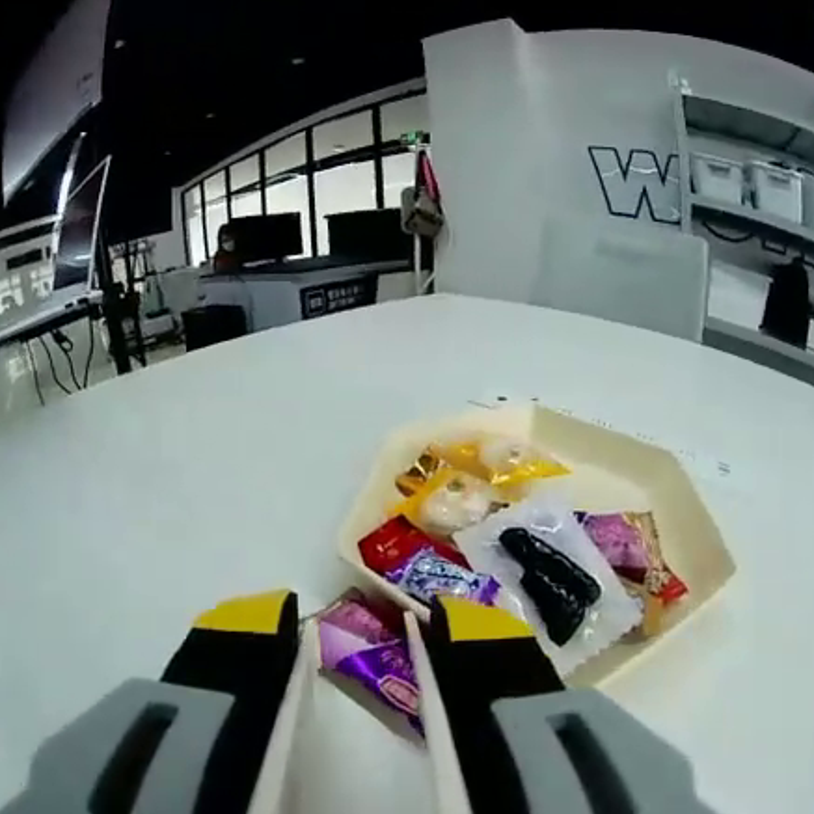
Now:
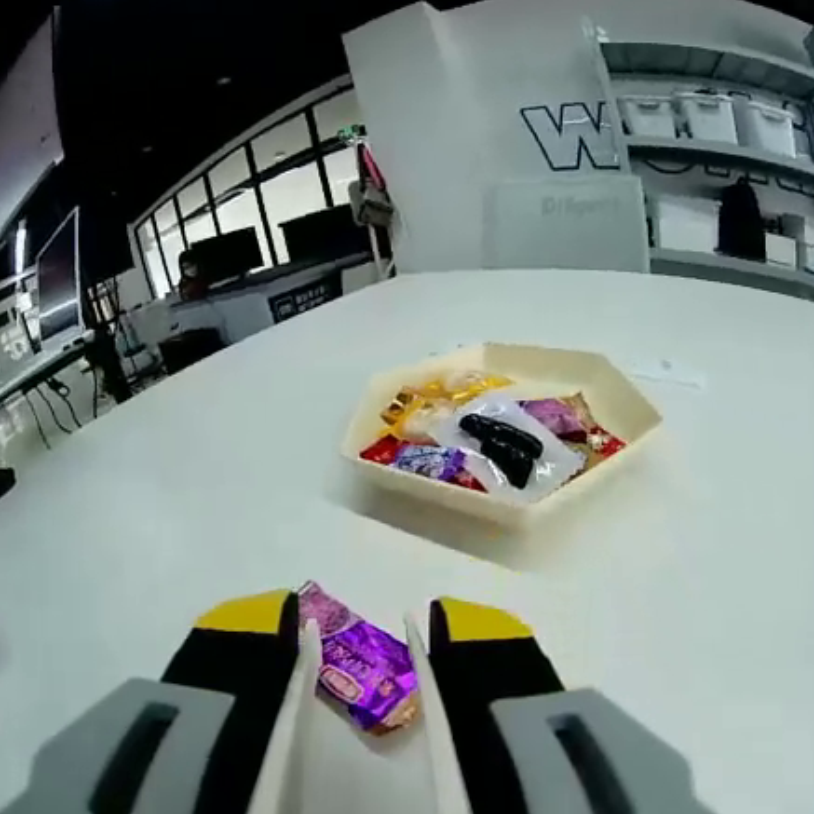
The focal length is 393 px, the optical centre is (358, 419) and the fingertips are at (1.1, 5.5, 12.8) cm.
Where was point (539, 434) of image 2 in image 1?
[597, 572]
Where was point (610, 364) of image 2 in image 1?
[682, 471]
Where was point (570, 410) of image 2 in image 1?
[636, 537]
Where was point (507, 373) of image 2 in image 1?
[558, 454]
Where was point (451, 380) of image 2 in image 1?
[490, 452]
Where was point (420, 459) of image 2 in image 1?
[438, 581]
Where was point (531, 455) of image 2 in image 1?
[584, 603]
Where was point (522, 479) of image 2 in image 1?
[565, 634]
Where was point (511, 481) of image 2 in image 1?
[551, 636]
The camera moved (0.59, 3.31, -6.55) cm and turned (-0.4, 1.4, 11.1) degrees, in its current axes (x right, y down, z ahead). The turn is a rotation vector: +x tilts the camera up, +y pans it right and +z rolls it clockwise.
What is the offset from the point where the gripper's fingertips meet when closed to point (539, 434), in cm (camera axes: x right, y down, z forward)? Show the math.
Same point in image 1: (597, 572)
Lens distortion: too large to triangulate
Estimated depth ~ 19.7 cm
Right of the camera ~ 9.8 cm
Down from the camera ~ 0.9 cm
From the fingertips = (right, down, depth) - fingertips = (9.8, 0.9, 19.7) - (1.1, 5.5, 12.8) = (8.7, -4.6, 6.9) cm
Is that point where the fingertips would close? no
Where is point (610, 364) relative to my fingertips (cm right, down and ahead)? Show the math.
Same point in image 1: (682, 471)
Lens distortion: too large to triangulate
Estimated depth ~ 25.3 cm
Right of the camera ~ 19.1 cm
Down from the camera ~ -4.2 cm
From the fingertips = (right, down, depth) - fingertips = (19.1, -4.2, 25.3) - (1.1, 5.5, 12.8) = (18.0, -9.7, 12.5) cm
Is that point where the fingertips would close? no
